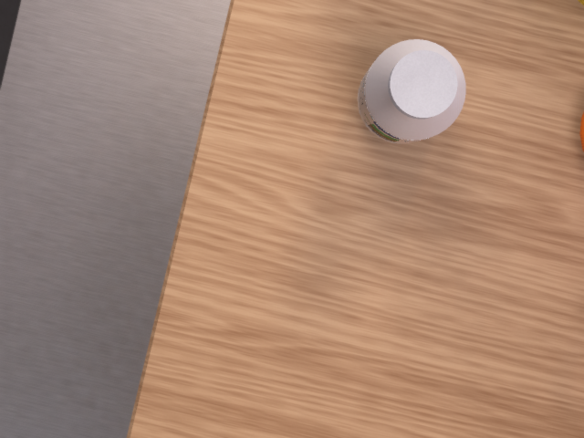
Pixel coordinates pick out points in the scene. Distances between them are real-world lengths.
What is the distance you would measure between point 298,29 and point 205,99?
0.61m

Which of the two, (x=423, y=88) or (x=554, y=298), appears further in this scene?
(x=554, y=298)

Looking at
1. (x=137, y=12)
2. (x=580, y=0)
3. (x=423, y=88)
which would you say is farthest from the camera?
(x=137, y=12)

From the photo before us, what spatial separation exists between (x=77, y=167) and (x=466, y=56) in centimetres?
67.8

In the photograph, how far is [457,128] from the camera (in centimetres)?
70.0

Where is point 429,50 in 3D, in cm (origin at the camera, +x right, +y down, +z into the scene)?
(6.3, -7.8, 60.3)

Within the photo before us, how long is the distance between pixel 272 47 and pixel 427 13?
8.5 centimetres

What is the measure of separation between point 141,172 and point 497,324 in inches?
26.02

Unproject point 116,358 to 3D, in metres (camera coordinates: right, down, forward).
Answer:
(-0.176, 0.139, 1.308)

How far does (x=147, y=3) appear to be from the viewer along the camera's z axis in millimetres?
1296

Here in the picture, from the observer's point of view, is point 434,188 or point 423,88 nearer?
point 423,88

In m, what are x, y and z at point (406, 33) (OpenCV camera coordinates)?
(0.061, -0.099, 0.698)

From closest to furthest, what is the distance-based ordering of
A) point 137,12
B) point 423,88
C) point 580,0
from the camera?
1. point 423,88
2. point 580,0
3. point 137,12

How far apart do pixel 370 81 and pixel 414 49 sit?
0.03 meters

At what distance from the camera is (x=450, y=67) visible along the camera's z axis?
1.902 ft

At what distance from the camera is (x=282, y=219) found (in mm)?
701

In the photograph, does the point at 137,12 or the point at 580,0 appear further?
the point at 137,12

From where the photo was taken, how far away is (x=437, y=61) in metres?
0.58

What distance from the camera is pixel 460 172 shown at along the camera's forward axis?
700 millimetres

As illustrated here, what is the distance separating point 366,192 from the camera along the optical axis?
0.70 meters

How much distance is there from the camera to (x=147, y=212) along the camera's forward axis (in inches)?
51.30

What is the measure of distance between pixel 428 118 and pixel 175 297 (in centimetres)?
18.6

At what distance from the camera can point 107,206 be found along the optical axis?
1303 mm
